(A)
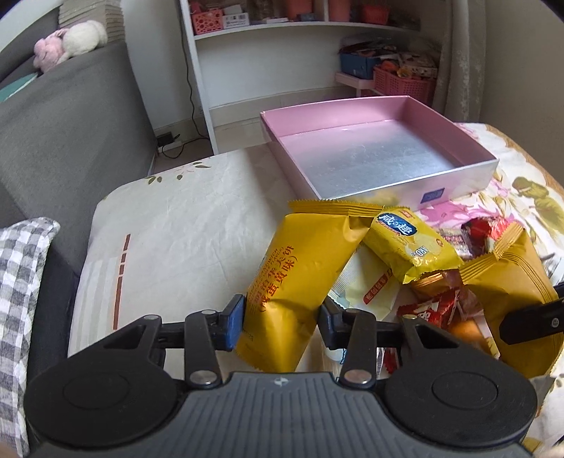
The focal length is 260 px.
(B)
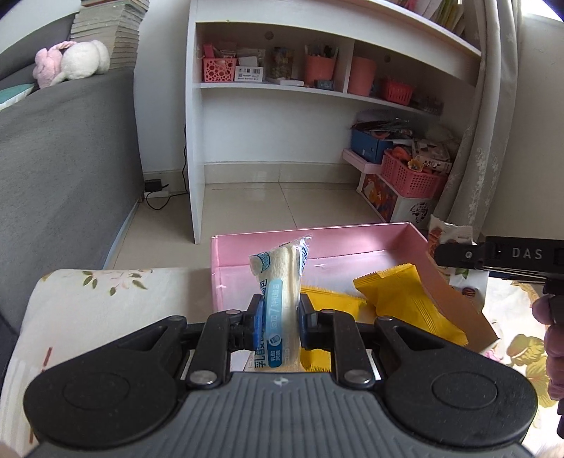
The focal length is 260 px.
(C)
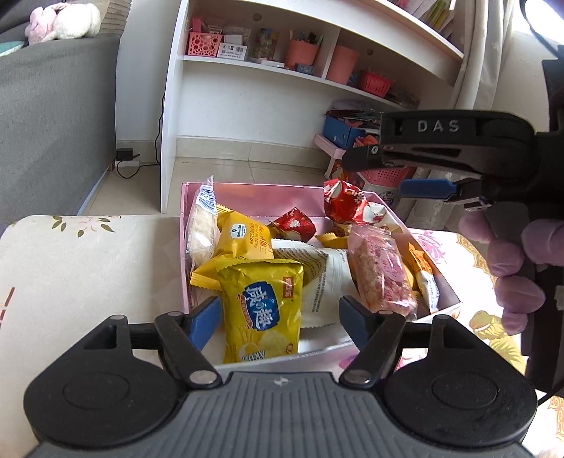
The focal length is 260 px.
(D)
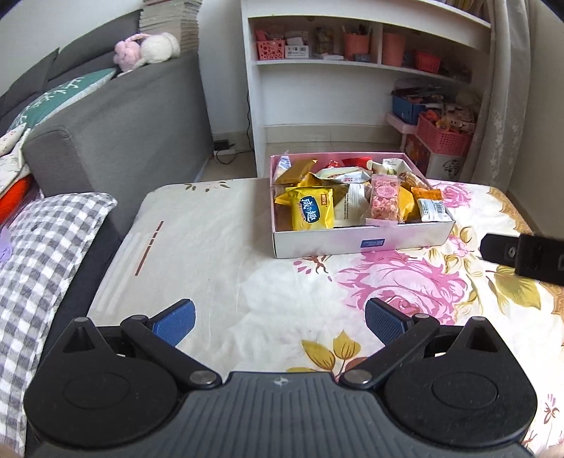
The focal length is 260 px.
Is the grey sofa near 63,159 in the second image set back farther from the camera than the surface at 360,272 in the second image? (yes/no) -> yes
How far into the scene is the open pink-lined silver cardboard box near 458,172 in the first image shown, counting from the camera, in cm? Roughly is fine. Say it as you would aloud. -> twenty-one centimetres
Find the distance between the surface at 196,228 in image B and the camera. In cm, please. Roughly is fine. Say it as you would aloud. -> seventy-seven centimetres
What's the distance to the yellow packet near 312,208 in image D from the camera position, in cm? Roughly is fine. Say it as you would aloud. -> thirty-three centimetres
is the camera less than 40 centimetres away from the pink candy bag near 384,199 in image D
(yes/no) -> yes
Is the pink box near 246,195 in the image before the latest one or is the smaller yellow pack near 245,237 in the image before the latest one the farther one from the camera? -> the pink box
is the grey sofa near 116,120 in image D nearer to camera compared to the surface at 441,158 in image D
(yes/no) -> yes
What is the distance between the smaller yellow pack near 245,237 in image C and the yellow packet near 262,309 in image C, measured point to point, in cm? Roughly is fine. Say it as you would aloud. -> six centimetres
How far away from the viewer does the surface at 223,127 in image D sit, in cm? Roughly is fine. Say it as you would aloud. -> one hundred fifteen centimetres
